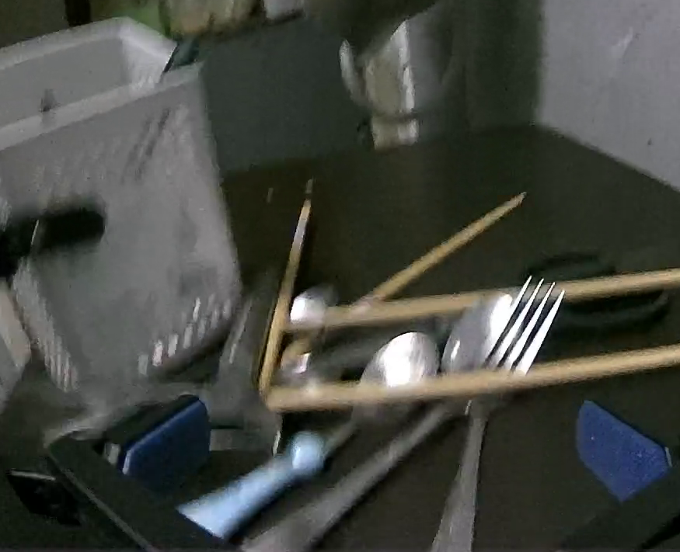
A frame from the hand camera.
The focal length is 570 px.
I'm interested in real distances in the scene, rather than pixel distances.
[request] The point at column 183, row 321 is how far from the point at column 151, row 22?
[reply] 71.5 inches
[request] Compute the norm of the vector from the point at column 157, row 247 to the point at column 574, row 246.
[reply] 9.5 inches
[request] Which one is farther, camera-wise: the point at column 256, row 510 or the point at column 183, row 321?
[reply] the point at column 183, row 321
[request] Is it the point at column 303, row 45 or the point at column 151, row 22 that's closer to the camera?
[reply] the point at column 303, row 45
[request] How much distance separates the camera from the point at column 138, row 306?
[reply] 10.3 inches
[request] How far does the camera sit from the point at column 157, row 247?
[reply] 10.3 inches
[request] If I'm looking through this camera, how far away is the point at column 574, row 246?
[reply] 13.1 inches
